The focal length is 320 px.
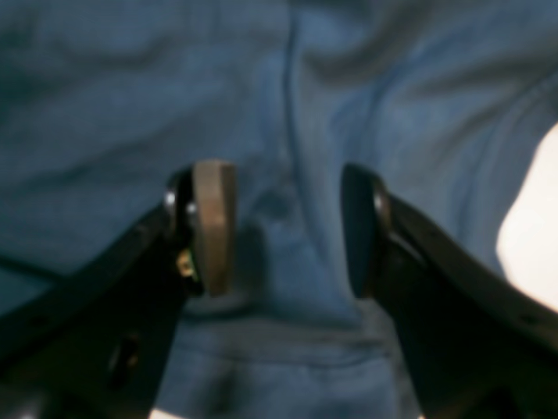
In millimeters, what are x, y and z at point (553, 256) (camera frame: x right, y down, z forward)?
(140, 24, 158)

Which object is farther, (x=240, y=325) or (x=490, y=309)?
(x=240, y=325)

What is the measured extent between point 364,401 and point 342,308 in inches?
1.79

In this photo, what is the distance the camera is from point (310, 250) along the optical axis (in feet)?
0.463

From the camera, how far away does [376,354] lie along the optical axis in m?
0.142

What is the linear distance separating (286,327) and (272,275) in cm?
2.4

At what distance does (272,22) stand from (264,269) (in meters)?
0.108

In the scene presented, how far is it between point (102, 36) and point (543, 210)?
220 millimetres

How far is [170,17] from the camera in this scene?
0.134 metres

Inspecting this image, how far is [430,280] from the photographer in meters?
0.069

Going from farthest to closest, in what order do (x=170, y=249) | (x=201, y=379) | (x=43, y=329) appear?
(x=201, y=379)
(x=170, y=249)
(x=43, y=329)

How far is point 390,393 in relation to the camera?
0.143 meters

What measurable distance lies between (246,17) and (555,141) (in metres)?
0.163

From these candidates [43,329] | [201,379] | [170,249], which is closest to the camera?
[43,329]

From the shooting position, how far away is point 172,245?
0.274ft

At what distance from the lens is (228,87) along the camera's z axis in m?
0.142

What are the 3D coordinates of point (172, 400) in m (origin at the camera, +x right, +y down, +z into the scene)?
(-0.045, 0.081, 0.136)

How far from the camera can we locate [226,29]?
0.138 metres

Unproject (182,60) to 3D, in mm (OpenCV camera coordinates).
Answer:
(-42, -65, 139)

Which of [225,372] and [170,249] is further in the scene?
[225,372]

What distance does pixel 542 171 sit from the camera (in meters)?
0.156

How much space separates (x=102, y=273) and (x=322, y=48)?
125 mm
